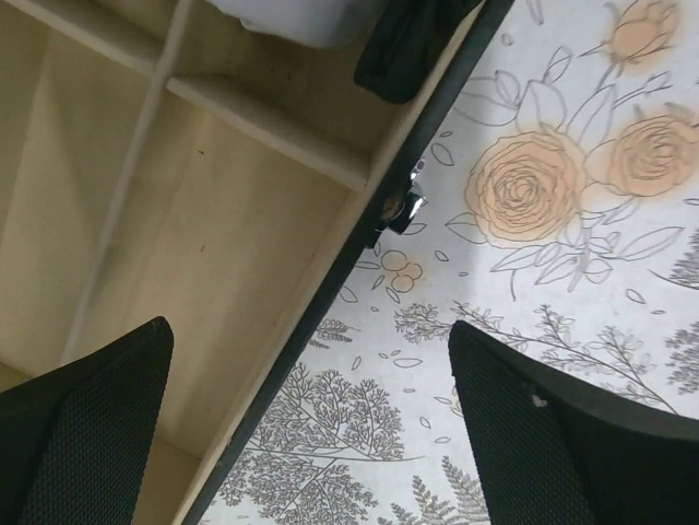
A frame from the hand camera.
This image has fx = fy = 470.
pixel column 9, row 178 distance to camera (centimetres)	17.2
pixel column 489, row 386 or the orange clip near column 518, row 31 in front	No orange clip in this image.
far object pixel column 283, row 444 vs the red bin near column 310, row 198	No red bin in this image.
